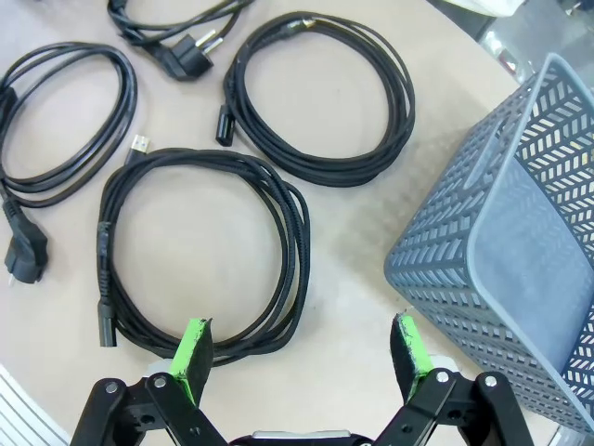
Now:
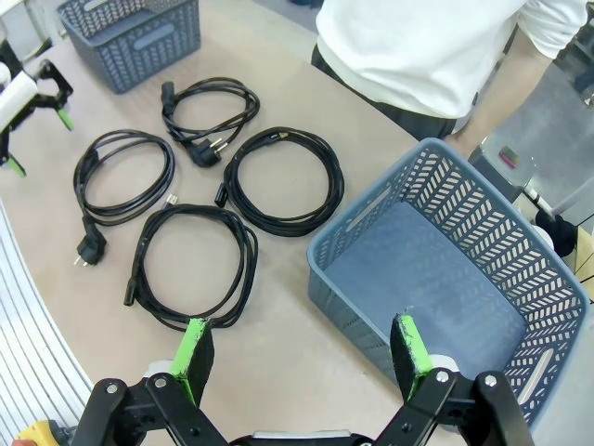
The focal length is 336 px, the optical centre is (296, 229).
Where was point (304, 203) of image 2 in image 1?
[359, 130]
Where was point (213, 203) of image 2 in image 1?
[215, 143]
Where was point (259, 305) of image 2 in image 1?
[316, 304]
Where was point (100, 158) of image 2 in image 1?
[19, 97]
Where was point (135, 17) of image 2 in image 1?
out of view
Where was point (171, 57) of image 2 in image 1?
out of view
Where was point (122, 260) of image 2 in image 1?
[78, 263]
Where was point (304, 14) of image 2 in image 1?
out of view
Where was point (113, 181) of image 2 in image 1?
[42, 130]
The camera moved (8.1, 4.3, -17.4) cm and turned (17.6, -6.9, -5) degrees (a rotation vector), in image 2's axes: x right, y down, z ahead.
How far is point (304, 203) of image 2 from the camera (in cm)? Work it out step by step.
Same point in image 1: (359, 130)
Lens distortion: small
Without the rotation = (359, 130) rotated by (-17.6, 6.9, 5) degrees = (403, 242)
Disparity in x = 403 - 304 = 99 px
Pixels from centre = 403 - 296 = 107 px
Depth = (focal length * move right - pixels from centre * move ahead) / disparity = (336 * 8.1 - 107 * (-17.4)) / 99 = (2721.6 - (-1861.8)) / 99 = 4583.4 / 99 = 46.3 cm
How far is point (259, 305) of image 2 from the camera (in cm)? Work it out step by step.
Same point in image 1: (316, 304)
Lens distortion: small
Without the rotation = (316, 304) rotated by (-17.6, 6.9, 5) degrees = (350, 430)
Disparity in y = 430 - 305 = 125 px
Pixels from centre = 430 - 229 = 201 px
Depth = (focal length * move down - pixels from centre * move ahead) / disparity = (336 * 4.3 - 201 * (-17.4)) / 125 = (1444.8 - (-3497.4)) / 125 = 4942.2 / 125 = 39.5 cm
